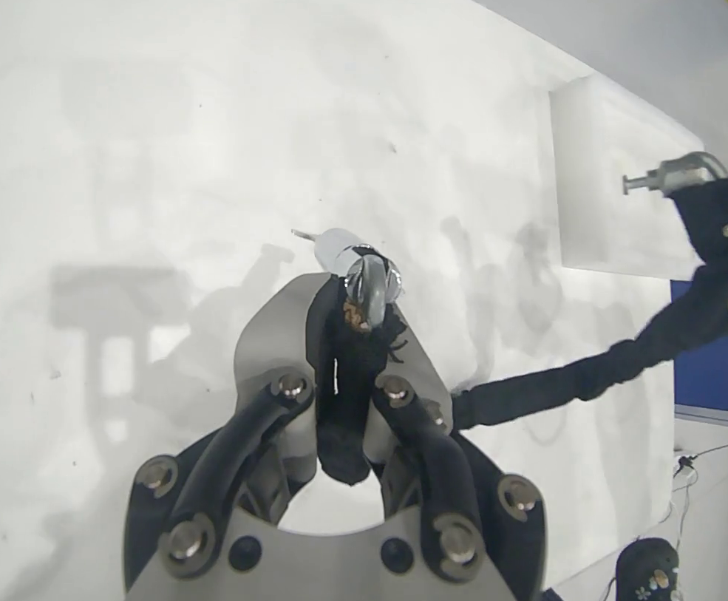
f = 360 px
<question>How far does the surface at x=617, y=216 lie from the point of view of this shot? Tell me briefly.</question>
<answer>397 mm.</answer>
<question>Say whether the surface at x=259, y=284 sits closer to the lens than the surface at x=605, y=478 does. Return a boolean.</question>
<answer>true</answer>
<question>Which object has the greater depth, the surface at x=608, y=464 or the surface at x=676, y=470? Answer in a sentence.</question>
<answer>The farther one is the surface at x=676, y=470.</answer>
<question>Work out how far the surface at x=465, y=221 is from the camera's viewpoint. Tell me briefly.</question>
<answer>Maybe 332 mm.</answer>
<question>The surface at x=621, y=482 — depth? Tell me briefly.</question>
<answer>Around 438 mm.</answer>
